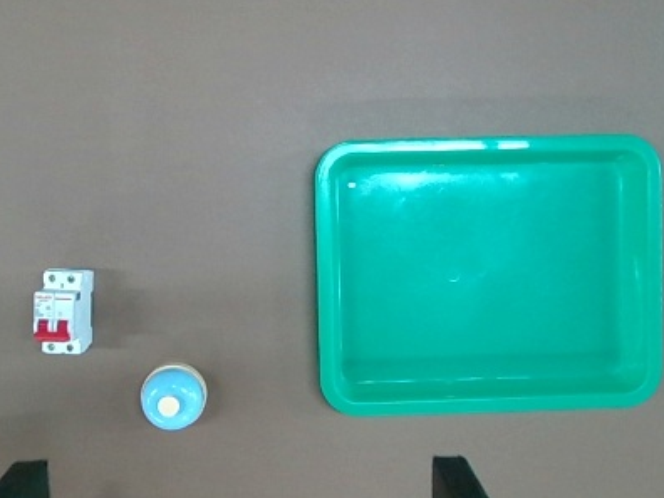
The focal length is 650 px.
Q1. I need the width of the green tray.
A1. About 0.334m, judging by the image.

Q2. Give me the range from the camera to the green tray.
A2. Roughly 0.648m from the viewpoint.

